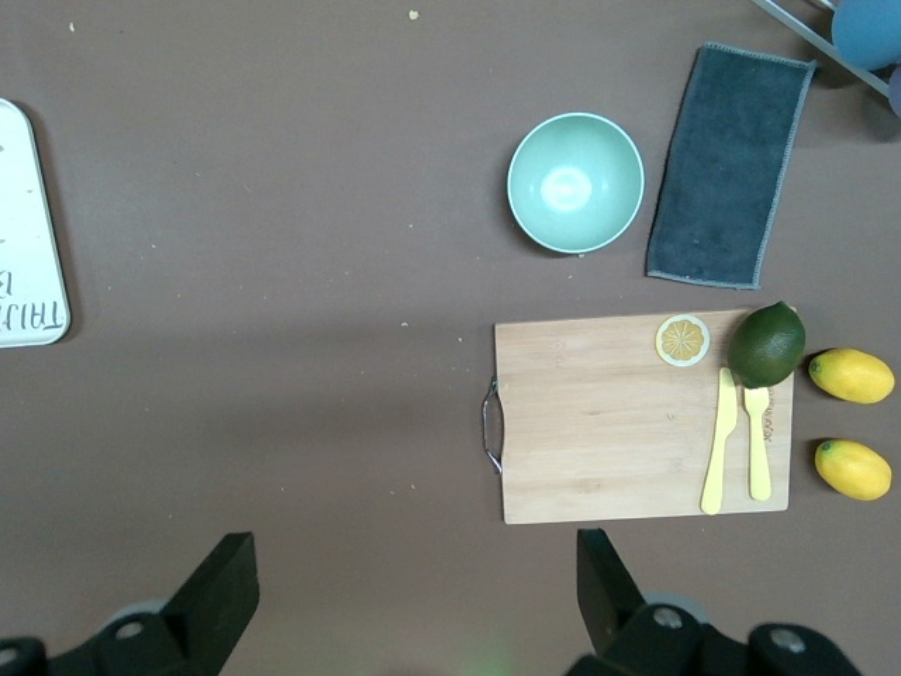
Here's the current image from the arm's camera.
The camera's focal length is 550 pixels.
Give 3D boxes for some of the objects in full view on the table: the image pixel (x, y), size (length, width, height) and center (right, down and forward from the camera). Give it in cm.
1. turquoise bowl: [576, 182]; [13.4, 13.2, 3.8]; [12.7, -15.8, 56.4] cm

